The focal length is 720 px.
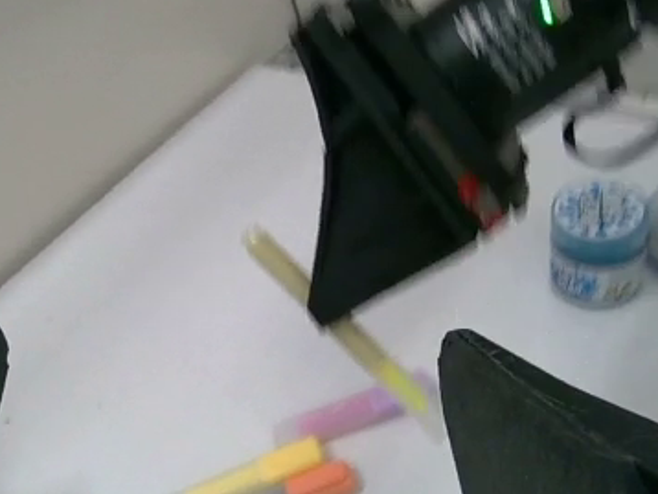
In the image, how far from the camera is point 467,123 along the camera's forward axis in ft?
0.79

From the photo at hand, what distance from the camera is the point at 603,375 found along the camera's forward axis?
1.682 feet

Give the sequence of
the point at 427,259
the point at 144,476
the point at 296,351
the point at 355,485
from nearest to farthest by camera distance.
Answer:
the point at 427,259
the point at 355,485
the point at 144,476
the point at 296,351

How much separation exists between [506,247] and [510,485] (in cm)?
52.0

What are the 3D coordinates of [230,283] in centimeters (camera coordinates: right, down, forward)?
(-9.0, 3.4, 65.1)

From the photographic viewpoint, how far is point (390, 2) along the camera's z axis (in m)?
0.25

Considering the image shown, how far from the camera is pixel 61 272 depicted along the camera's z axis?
0.71m

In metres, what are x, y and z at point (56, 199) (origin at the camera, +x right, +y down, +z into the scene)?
(-0.292, -0.051, 0.743)

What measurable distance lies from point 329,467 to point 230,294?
0.690ft

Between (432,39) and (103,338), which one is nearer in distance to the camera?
(432,39)

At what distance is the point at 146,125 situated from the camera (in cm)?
82.2

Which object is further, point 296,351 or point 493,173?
point 296,351

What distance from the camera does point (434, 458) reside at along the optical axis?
0.49 metres

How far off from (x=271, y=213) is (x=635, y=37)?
500 millimetres

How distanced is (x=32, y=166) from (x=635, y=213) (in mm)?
550

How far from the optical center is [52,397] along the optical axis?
0.59 meters

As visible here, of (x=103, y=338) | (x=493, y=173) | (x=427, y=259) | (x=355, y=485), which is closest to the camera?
(x=493, y=173)

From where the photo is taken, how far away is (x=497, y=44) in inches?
9.35

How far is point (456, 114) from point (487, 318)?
35.2 cm

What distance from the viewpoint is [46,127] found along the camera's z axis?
28.01 inches

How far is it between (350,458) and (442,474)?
0.207 ft

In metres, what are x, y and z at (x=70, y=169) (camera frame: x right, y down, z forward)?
(-0.278, -0.083, 0.750)
